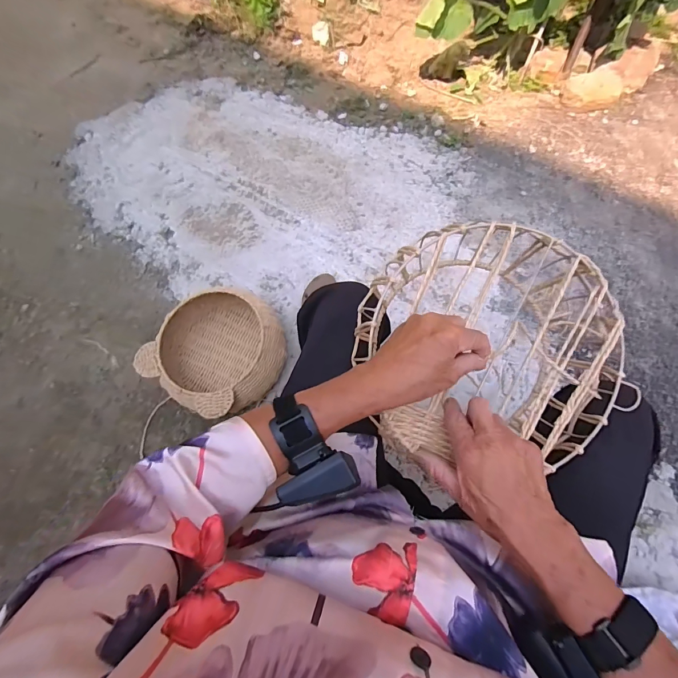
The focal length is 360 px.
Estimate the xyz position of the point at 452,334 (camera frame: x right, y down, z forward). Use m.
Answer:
(0.103, -0.004, 0.331)

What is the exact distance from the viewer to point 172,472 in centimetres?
29.0

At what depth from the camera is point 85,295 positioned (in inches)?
40.63

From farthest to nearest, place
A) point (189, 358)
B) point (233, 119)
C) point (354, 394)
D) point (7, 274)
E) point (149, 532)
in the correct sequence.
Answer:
1. point (233, 119)
2. point (7, 274)
3. point (189, 358)
4. point (354, 394)
5. point (149, 532)

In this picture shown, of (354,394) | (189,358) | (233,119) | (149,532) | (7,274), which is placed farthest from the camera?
(233,119)

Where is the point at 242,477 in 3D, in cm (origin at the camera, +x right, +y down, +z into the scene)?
(-8.1, 11.5, 30.4)

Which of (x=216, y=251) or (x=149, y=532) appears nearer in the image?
(x=149, y=532)

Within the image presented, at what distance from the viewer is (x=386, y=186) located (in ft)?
3.928

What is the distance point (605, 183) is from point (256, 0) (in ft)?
5.014

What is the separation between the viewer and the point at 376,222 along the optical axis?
113.9cm

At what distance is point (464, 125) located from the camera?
4.309 feet

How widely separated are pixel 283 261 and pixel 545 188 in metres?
0.891

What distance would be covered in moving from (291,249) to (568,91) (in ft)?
3.886

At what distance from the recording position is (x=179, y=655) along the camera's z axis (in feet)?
0.650

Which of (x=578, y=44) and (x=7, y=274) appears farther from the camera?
(x=578, y=44)

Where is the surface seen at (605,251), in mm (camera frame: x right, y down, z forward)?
(803, -263, 1100)

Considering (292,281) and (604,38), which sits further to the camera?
(604,38)

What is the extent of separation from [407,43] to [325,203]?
921 mm

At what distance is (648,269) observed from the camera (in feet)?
3.571

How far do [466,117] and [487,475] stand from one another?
1406 millimetres

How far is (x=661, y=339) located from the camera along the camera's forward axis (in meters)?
0.992

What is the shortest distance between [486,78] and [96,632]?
70.01 inches

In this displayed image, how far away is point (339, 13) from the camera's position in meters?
1.592
